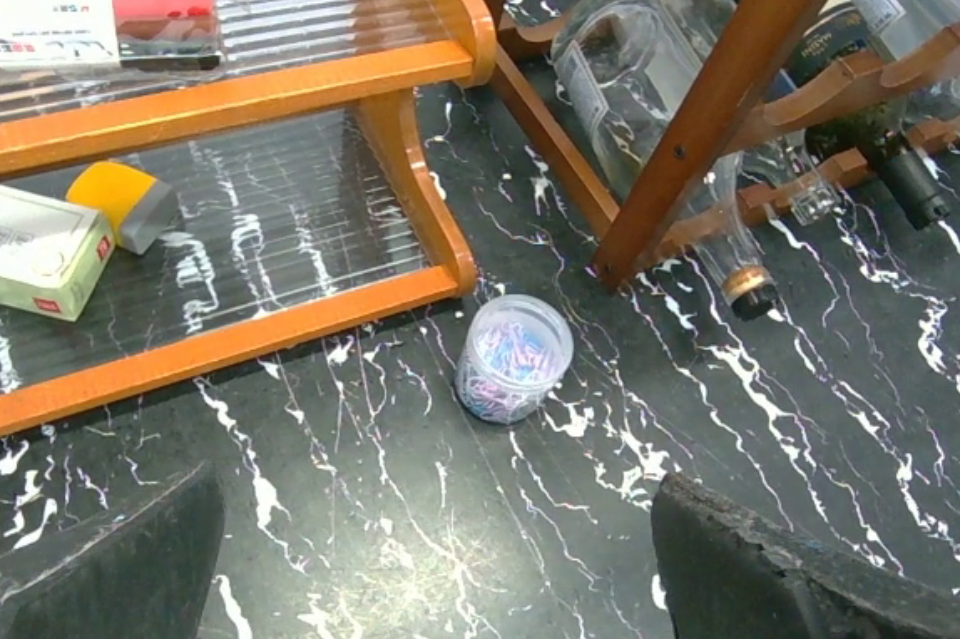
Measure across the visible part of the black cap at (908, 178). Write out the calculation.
Physical size ≈ 5.8 cm
Edges: (893, 156), (935, 220)
Apparent size = √((935 - 893)² + (220 - 156)²) = 77 px
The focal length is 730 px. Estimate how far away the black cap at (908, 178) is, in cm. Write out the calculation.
Distance from the camera = focal length · physical size / apparent size = 730 · 5.8 / 77 = 55.0 cm
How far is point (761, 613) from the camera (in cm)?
9.8
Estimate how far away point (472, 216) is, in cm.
50.5
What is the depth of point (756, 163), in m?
0.532
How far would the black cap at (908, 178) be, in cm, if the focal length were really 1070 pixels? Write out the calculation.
Distance from the camera = focal length · physical size / apparent size = 1070 · 5.8 / 77 = 80.6 cm
